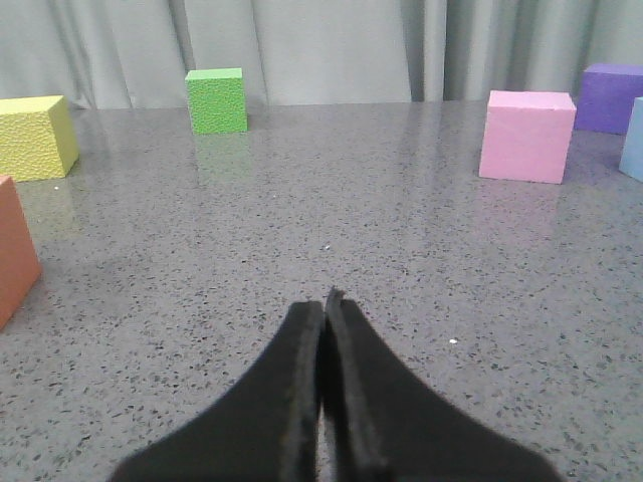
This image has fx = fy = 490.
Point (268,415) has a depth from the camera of 6.9 cm.
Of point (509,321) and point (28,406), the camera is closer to point (28,406).
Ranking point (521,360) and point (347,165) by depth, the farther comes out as point (347,165).
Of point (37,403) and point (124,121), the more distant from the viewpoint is point (124,121).
